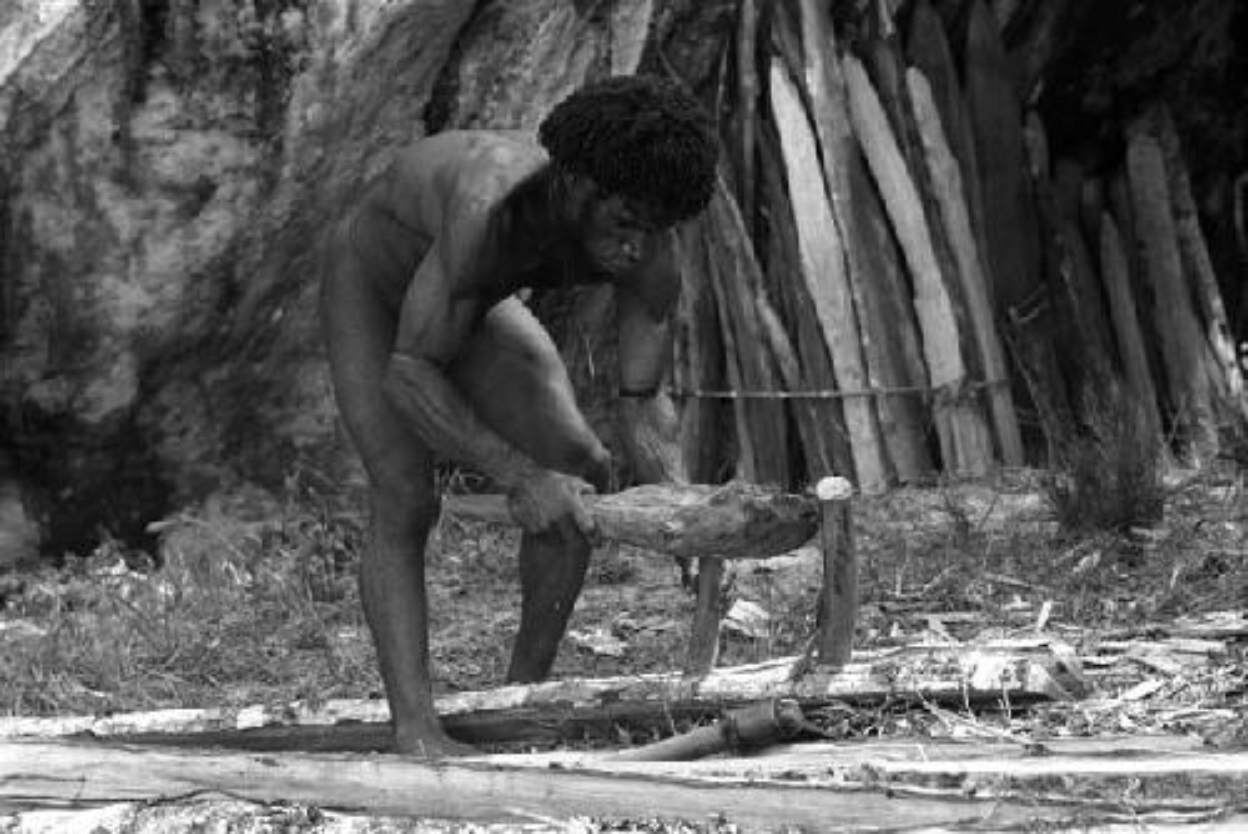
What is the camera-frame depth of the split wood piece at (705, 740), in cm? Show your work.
Edge pixels: (625, 761), (802, 708)
Real size across the view ≈ 37.6 cm
Size in the image = √((802 - 625)² + (761 - 708)²) = 185 px
Focal length ≈ 4500 px
Depth = focal length × real size / size in the image = 4500 × 37.6 / 185 = 914.6 cm
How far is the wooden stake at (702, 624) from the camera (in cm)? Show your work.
Edge pixels: (713, 557), (699, 676)
Real size across the view ≈ 28.7 cm
Size in the image = √((713 - 699)² + (676 - 557)²) = 120 px
Depth = focal length × real size / size in the image = 4500 × 28.7 / 120 = 1076.2 cm
